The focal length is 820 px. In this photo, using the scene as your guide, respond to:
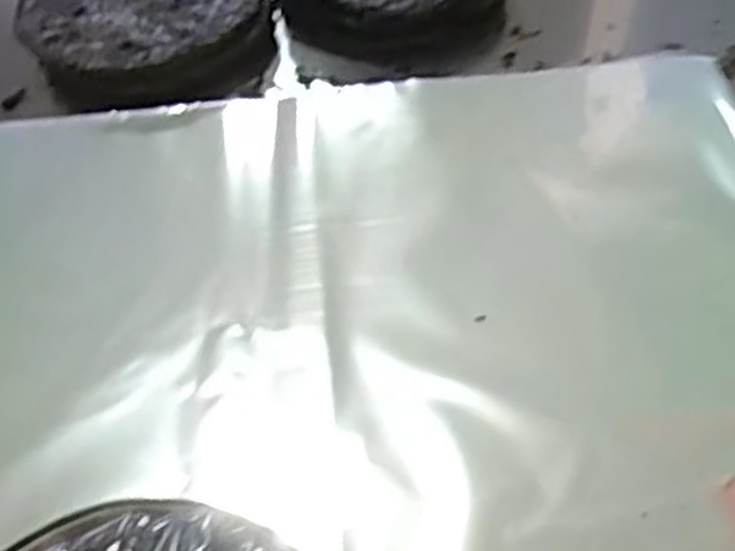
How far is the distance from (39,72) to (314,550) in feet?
1.613

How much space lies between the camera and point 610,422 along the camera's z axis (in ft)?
1.554

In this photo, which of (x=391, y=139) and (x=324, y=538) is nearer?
(x=324, y=538)

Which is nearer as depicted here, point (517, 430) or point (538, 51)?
point (517, 430)

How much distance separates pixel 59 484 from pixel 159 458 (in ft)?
0.190

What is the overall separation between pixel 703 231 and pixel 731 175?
60mm

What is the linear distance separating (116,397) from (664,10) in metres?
0.567

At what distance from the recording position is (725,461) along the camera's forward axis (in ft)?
1.491

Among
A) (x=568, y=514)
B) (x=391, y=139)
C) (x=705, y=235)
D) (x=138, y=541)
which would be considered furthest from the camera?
(x=391, y=139)

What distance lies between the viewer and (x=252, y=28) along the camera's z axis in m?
0.702

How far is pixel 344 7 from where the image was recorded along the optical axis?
69.7 cm

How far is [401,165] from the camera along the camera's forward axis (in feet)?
2.047

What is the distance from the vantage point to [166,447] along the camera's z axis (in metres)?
0.492

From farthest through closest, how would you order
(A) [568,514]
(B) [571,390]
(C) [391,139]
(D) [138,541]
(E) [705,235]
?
(C) [391,139] > (E) [705,235] > (B) [571,390] > (A) [568,514] > (D) [138,541]

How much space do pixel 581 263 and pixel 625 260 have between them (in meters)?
0.030

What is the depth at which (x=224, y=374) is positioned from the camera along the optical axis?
1.711 ft

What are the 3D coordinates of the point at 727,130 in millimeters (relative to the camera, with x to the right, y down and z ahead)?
(272, -110, 626)

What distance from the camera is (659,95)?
2.150ft

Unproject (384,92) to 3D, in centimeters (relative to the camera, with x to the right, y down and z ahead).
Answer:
(1.4, -14.8, 68.7)

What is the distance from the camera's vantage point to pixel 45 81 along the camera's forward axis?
73.6 centimetres

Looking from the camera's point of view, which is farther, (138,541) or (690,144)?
(690,144)

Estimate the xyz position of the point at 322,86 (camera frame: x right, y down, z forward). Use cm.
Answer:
(-3.7, -15.6, 70.0)

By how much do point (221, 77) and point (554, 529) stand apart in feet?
1.529
